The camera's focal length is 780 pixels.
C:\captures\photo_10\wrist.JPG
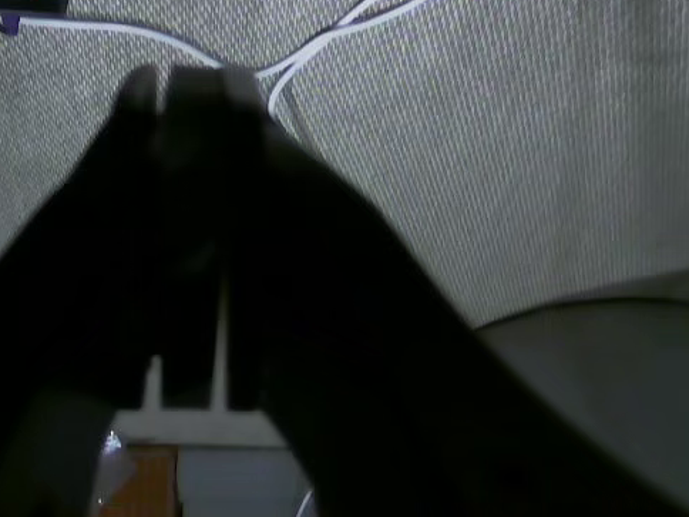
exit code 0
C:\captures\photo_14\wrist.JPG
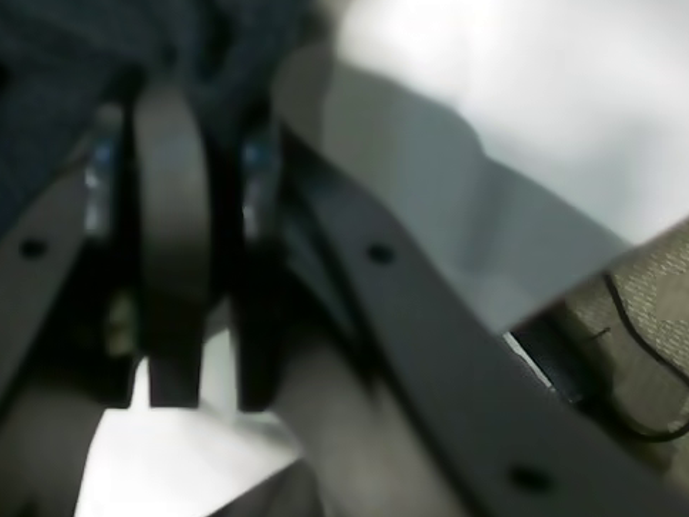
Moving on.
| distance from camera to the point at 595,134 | 5.7 inches |
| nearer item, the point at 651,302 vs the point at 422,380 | The point at 422,380 |
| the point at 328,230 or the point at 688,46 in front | The point at 328,230 |
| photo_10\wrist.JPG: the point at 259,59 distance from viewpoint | 29.8 inches |
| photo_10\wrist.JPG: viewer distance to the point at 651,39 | 31.8 inches |
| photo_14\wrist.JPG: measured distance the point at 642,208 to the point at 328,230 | 3.1 inches |
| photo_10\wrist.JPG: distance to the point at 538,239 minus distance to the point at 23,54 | 14.8 inches |
